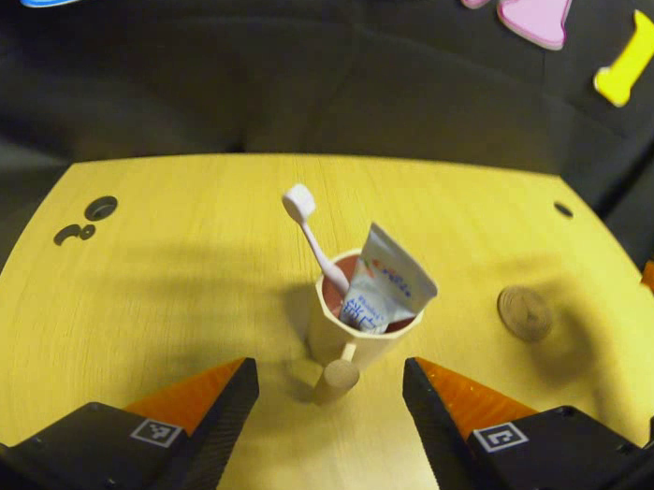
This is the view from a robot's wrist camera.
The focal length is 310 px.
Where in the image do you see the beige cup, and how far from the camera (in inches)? x=351, y=337, 6.4 inches
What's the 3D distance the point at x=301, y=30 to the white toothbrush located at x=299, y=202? 10.1 inches
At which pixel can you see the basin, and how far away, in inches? not visible
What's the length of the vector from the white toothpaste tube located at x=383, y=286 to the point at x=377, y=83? 12.3 inches
